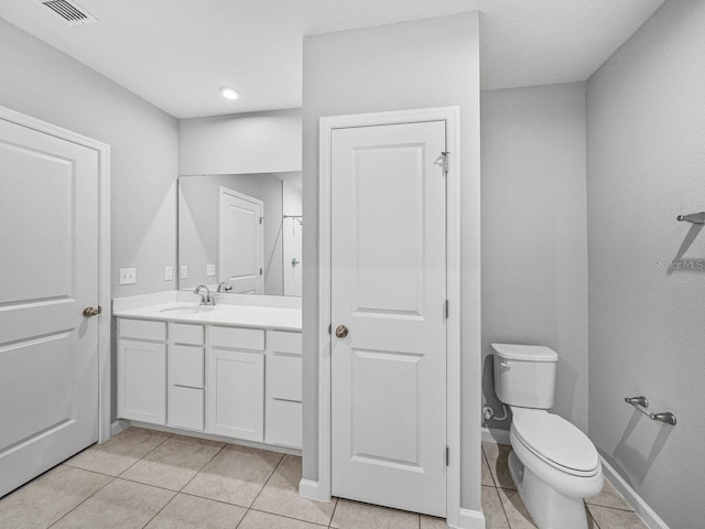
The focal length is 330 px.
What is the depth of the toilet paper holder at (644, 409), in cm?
151.2
